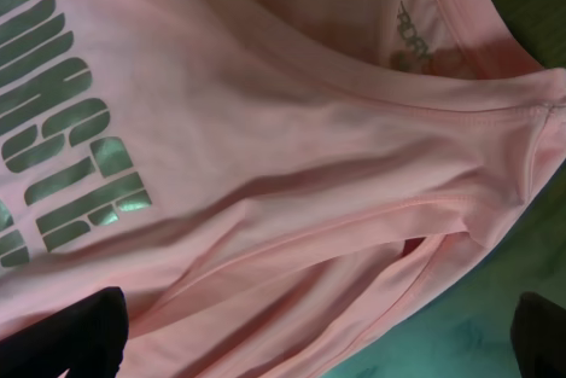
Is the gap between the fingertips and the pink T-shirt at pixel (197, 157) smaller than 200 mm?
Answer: yes
